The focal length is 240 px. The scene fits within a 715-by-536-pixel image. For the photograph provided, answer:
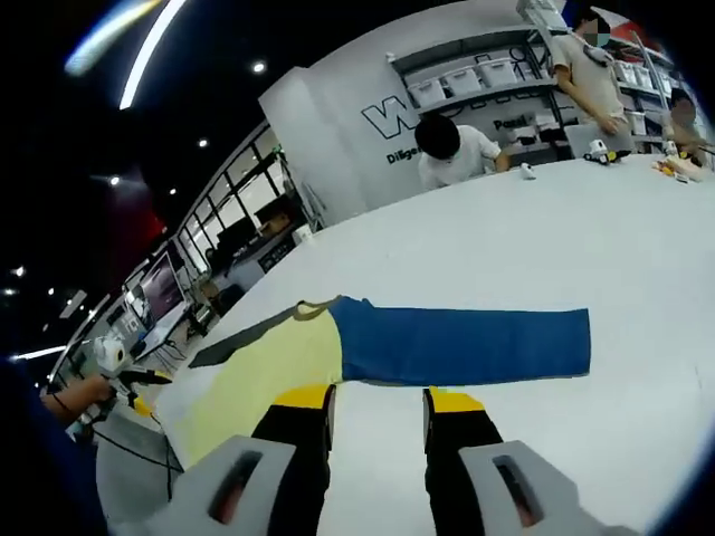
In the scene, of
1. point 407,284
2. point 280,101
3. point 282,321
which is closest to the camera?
point 407,284

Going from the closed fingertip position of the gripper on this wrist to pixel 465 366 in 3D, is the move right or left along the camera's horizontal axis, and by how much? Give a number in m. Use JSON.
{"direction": "right", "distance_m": 0.095}

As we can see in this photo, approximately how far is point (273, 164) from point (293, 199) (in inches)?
52.73

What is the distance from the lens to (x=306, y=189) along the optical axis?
102.81 inches

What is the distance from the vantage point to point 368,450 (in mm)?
194

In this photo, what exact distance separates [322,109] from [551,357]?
9.637 feet

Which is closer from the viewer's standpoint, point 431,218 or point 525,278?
point 525,278

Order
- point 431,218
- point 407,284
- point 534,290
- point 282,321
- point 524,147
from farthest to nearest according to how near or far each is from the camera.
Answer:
1. point 524,147
2. point 431,218
3. point 282,321
4. point 407,284
5. point 534,290

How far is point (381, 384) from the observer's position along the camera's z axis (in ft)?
0.87

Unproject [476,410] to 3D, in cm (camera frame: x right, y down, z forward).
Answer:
(4.4, 5.3, 7.8)

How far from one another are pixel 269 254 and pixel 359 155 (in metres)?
1.52

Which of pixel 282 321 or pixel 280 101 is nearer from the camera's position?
pixel 282 321

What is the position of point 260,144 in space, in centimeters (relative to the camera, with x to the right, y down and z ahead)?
(-180.9, -227.5, 320.3)

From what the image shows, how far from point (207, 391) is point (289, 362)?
0.26 m

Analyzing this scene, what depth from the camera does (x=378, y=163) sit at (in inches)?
98.62

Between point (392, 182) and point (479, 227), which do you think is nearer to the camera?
point (479, 227)

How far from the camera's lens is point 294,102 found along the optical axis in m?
2.15

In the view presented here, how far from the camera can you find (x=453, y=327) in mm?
289

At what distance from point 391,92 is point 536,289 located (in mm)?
2677

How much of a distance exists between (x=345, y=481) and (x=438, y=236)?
530 millimetres

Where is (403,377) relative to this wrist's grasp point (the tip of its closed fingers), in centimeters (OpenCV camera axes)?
(3.0, 6.0, 13.0)

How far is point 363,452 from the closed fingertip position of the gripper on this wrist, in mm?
138

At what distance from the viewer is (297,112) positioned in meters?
2.22

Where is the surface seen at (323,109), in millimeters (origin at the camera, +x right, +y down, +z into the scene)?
(-518, -1954, 2170)

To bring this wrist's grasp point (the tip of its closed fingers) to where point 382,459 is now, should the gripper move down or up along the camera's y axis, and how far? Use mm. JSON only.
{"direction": "down", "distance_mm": 117}

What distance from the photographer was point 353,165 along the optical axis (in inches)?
96.98

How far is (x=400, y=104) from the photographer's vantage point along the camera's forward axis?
6.669 ft
